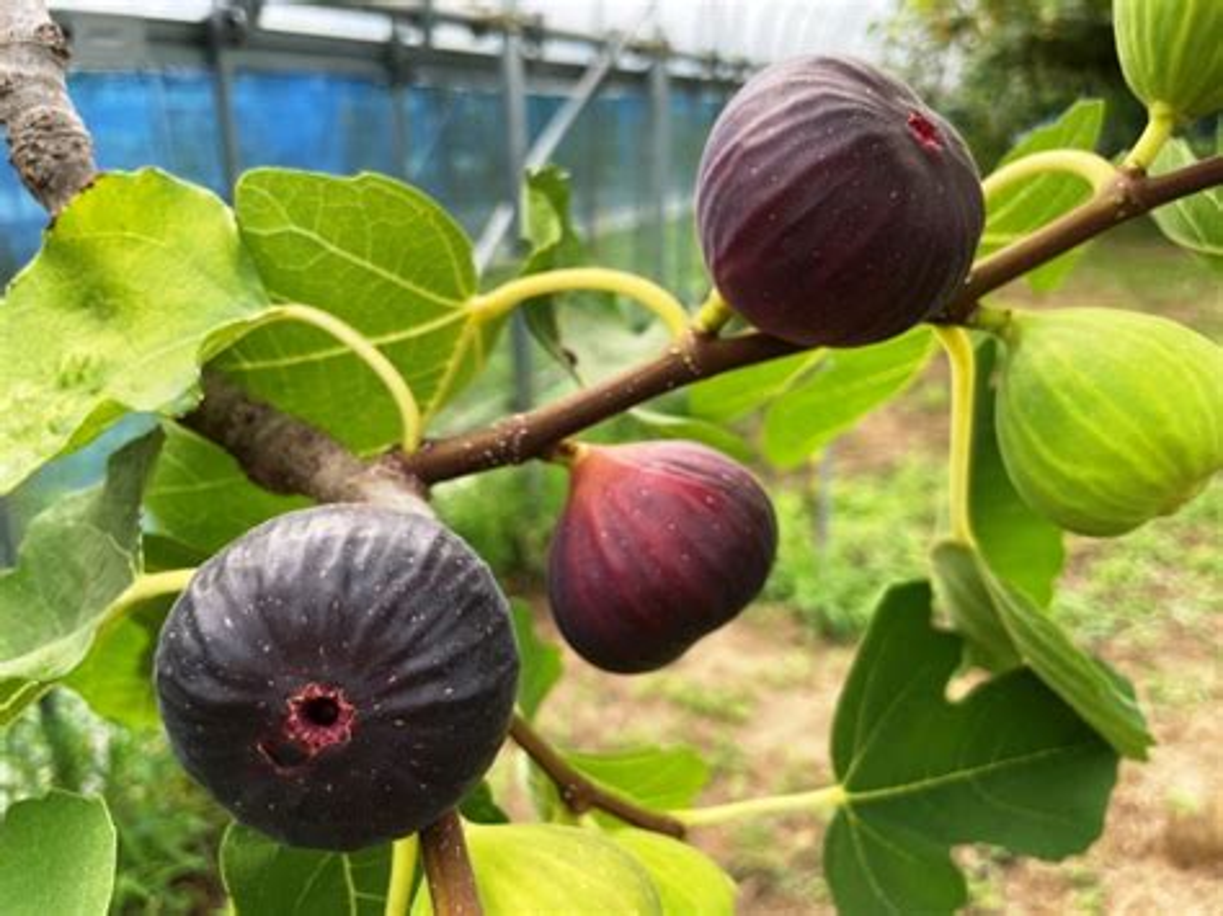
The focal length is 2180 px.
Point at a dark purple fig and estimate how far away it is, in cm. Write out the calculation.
Location: (339, 674)
Opposite edges: (166, 728), (509, 623)
Apparent span = sqrt((509 - 166)^2 + (728 - 623)^2) = 359 px
True span ≈ 5.3 cm
Distance = focal length * true span / apparent span = 2180 * 5.3 / 359 = 32.2 cm
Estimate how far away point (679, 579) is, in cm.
40.3
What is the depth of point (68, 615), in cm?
40.5
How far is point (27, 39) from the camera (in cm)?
38.6
